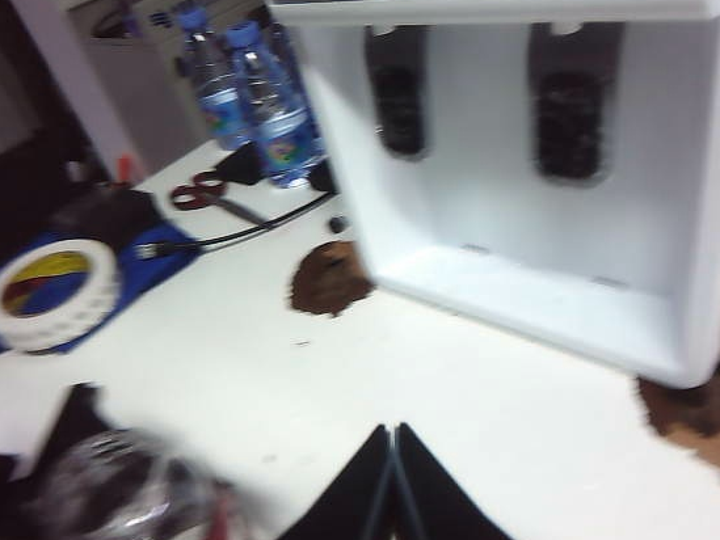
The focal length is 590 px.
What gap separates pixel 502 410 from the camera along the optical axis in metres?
0.35

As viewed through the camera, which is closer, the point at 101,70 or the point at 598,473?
the point at 598,473

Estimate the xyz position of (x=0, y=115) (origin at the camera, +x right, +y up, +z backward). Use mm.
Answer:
(-1963, 842, -3365)

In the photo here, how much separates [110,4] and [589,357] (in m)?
1.96

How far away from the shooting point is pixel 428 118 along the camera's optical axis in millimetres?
341

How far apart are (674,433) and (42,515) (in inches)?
12.05

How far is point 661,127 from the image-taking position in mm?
271

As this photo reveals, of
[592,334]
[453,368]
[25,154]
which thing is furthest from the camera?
[25,154]

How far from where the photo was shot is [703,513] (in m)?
0.28

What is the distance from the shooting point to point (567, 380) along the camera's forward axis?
0.36 m

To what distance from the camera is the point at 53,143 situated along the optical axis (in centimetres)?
339.3

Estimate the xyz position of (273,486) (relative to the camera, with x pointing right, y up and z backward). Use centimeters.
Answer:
(-5.2, -13.0, -35.7)

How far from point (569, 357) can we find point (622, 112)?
15.9 centimetres

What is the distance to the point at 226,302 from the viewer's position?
0.52 m

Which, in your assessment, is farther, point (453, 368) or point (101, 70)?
point (101, 70)

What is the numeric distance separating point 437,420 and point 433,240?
0.15m

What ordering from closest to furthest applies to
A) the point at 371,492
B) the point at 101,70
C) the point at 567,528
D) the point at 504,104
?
1. the point at 371,492
2. the point at 567,528
3. the point at 504,104
4. the point at 101,70

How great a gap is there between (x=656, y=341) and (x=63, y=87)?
7.674 feet

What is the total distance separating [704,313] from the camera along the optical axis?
300mm

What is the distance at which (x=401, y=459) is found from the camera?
8.6 cm

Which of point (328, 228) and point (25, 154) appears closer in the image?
point (328, 228)

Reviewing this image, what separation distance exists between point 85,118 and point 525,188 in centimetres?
225.9

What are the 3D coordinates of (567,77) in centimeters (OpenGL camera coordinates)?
(9.2, 8.5, -26.3)
